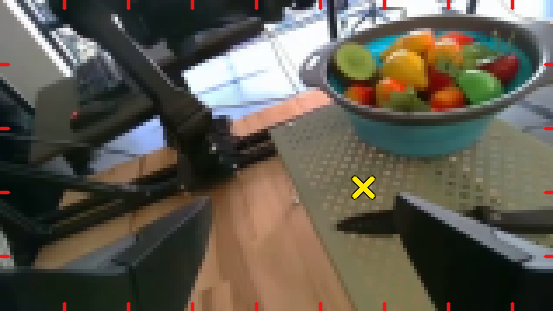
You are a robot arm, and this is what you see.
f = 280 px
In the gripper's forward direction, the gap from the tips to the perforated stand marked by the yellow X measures 15.0 centimeters.
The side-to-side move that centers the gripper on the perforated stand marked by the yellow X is 6.9 centimeters right.
